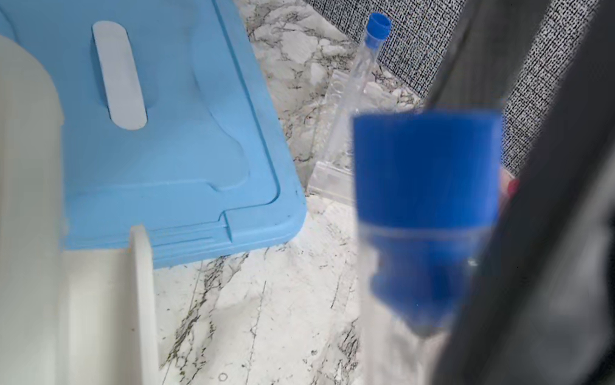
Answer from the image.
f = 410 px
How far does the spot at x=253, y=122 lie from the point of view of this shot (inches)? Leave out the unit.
16.3
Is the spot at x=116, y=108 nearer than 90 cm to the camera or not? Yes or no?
yes
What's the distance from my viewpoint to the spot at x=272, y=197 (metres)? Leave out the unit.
0.371
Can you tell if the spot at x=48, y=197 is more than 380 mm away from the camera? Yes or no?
no
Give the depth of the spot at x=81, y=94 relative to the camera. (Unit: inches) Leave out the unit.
15.0
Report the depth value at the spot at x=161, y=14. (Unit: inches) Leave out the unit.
18.1
